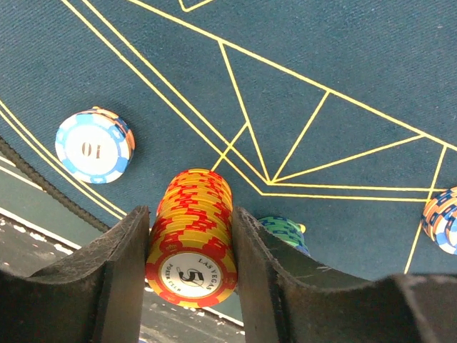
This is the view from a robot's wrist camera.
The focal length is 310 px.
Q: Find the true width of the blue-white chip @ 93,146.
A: 1.6 in, roughly.
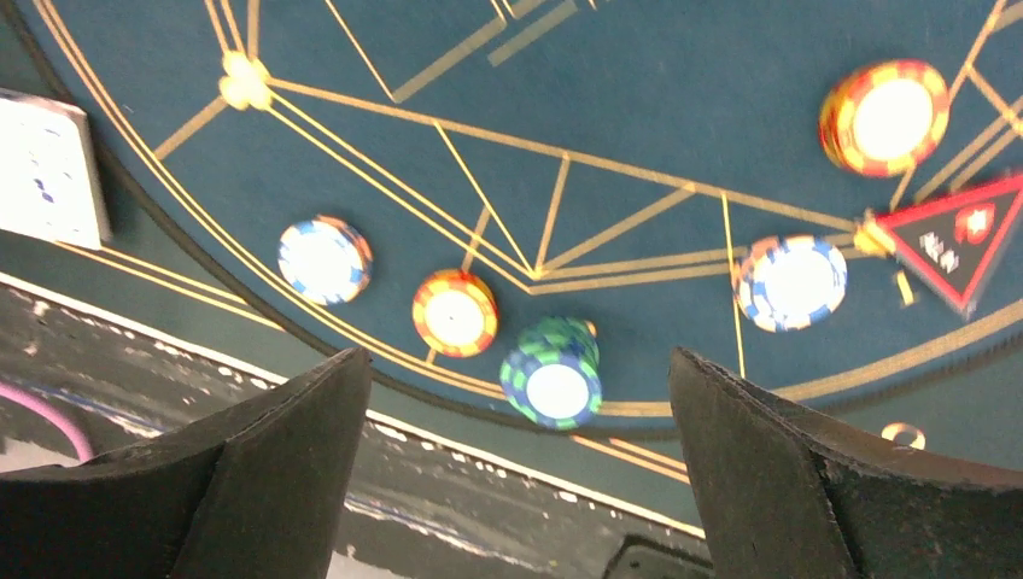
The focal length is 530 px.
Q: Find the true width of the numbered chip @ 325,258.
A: 1.7 in, roughly.
